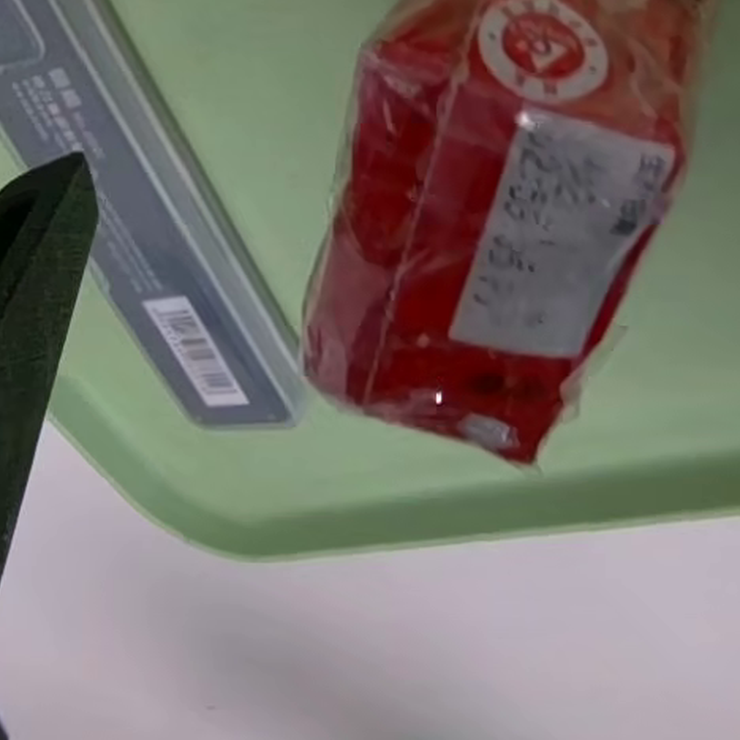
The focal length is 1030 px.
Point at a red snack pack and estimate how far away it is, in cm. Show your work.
Location: (516, 155)
Edge pixels: (362, 53), (686, 150)
Span in the image = √((686 − 362)² + (150 − 53)²) = 338 px
True span ≈ 2.9 cm
Depth = focal length × true span ÷ span in the image = 1030 × 2.9 ÷ 338 = 8.8 cm
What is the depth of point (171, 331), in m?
0.24
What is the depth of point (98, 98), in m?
0.21
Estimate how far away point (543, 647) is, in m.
0.30
